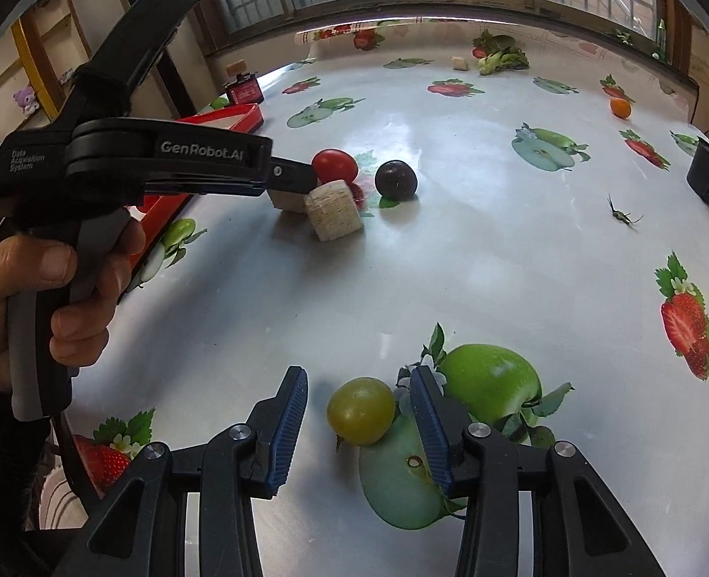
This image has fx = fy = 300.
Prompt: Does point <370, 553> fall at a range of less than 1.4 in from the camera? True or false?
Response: false

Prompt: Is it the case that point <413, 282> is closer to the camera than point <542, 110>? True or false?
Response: true

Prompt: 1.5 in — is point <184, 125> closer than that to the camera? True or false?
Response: false

